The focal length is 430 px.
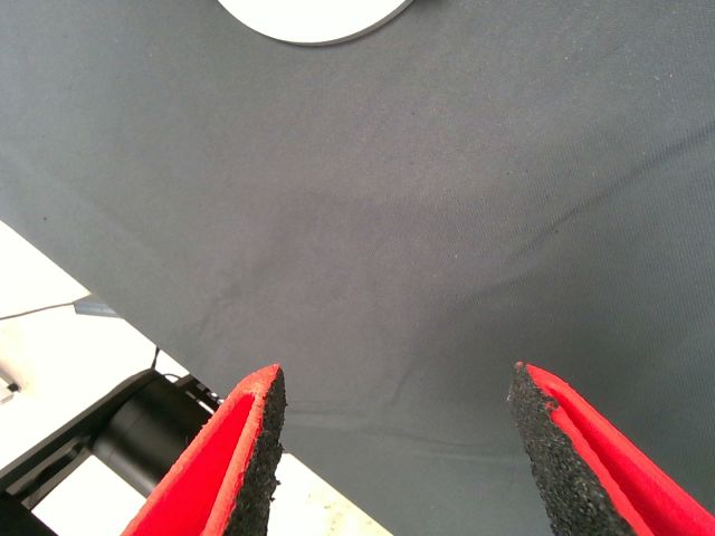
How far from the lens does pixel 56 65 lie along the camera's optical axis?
9.66 inches

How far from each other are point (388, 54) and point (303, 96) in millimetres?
45

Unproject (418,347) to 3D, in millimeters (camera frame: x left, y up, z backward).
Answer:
(-31, -38, -228)

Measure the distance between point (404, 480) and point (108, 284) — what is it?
225 mm

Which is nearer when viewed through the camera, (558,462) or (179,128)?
(558,462)

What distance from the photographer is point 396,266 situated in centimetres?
21.9

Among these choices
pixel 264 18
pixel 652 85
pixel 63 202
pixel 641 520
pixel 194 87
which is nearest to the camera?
pixel 641 520

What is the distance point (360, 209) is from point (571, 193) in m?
0.096

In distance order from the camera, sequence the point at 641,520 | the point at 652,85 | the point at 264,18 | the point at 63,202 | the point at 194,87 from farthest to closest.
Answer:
the point at 63,202 → the point at 194,87 → the point at 264,18 → the point at 652,85 → the point at 641,520

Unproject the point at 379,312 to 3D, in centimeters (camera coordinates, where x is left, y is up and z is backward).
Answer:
(-1.0, -1.9, -22.9)

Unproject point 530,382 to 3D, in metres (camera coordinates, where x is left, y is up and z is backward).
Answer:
(-0.035, -0.022, -0.088)

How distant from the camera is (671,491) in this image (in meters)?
0.063

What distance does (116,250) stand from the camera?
27.0cm

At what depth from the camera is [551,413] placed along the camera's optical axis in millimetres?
78

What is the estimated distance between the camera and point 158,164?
0.796 ft

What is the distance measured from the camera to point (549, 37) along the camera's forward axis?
0.170 meters

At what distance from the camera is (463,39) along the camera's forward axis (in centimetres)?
18.0

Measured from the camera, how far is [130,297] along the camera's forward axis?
0.276 m

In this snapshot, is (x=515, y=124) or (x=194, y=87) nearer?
(x=515, y=124)

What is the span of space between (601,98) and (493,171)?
49 mm

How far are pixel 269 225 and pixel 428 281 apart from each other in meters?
0.090

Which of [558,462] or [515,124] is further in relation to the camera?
[515,124]

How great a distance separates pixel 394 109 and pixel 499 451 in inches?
7.25
